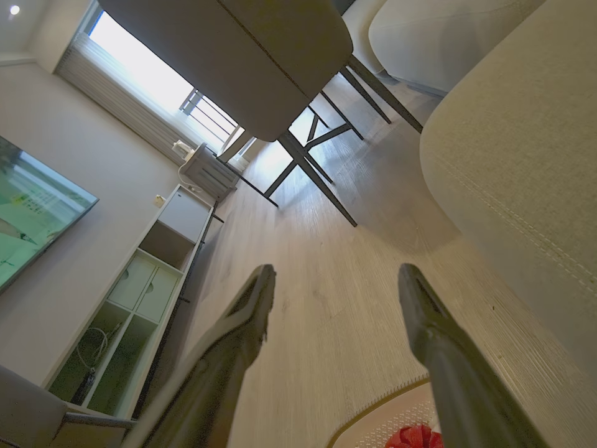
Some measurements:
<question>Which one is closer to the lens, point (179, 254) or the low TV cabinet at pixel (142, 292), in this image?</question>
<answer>The nearer one is the low TV cabinet at pixel (142, 292).</answer>
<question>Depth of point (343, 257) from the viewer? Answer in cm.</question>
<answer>106.8 cm, roughly.</answer>
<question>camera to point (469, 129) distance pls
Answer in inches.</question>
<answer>That's 13.1 in.</answer>
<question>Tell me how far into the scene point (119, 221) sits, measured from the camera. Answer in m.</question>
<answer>Estimated at 2.778 m.</answer>
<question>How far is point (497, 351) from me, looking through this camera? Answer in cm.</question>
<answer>Around 49.3 cm.</answer>
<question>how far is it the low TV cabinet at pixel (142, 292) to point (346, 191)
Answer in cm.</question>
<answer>About 134.4 cm, straight-line.</answer>
